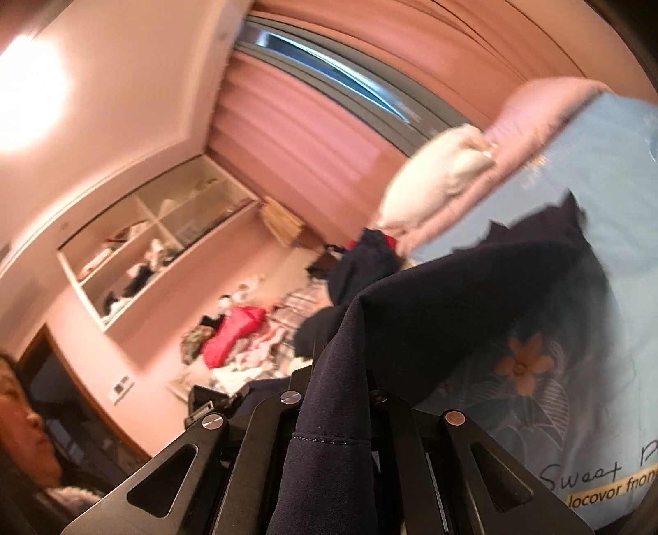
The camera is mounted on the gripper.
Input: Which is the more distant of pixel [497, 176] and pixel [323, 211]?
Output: Farther: pixel [323, 211]
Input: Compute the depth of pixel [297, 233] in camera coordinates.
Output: 1.92 m, roughly.
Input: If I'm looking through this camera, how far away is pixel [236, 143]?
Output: It's 1.76 m away.
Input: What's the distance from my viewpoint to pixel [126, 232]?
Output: Roughly 1.33 m.
